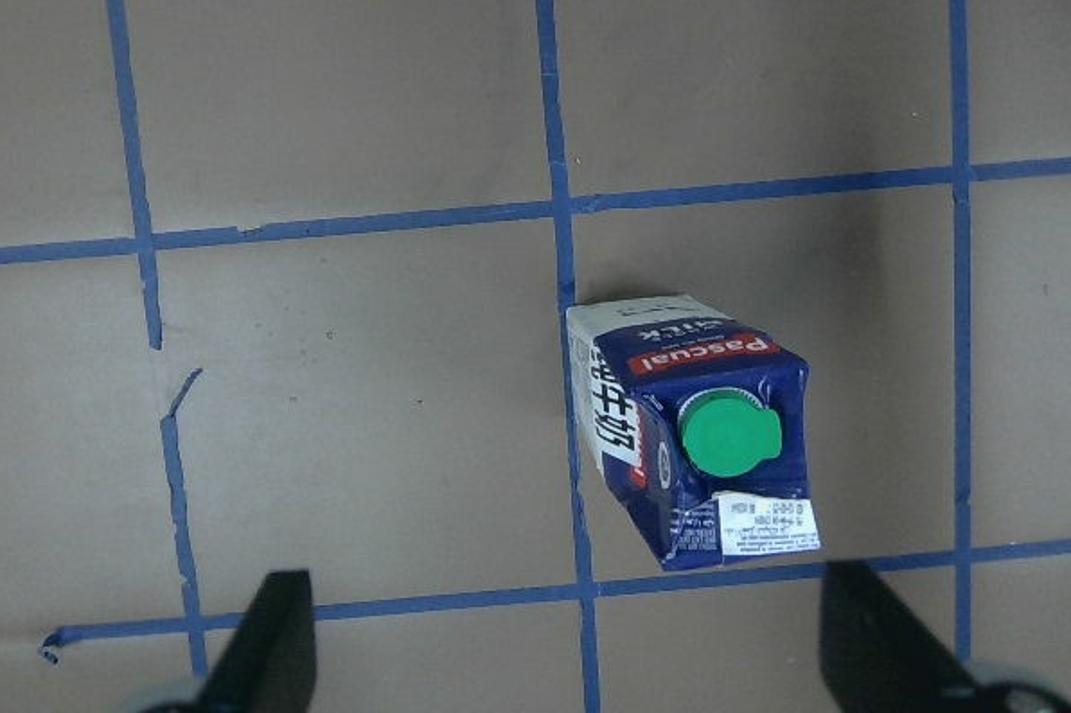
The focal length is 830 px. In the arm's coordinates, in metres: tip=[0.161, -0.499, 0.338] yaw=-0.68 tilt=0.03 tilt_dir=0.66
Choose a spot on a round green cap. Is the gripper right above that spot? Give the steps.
Round green cap: at (730, 433)
Going straight down, the gripper lands at: (518, 342)
Offset right in the picture ≈ 0.073 m
Offset up in the picture ≈ -0.008 m
Picture right, in the arm's axes = (cos(yaw), sin(yaw)) = (cos(-0.68), sin(-0.68)) = (0.778, -0.629)
Picture up, in the arm's axes = (-sin(yaw), cos(yaw)) = (0.629, 0.778)
Move = offset right × picture right + offset up × picture up = 0.073 × (0.778, -0.629) + (-0.008) × (0.629, 0.778) = (0.052, -0.052) m
Goal = tip + move = (0.161, -0.499) + (0.052, -0.052) = (0.213, -0.551) m
Distance to move = √(0.052² + (-0.052)²) = 0.074 m
Lined up (within 0.02 m)? 0.074 ≥ 0.02, so no
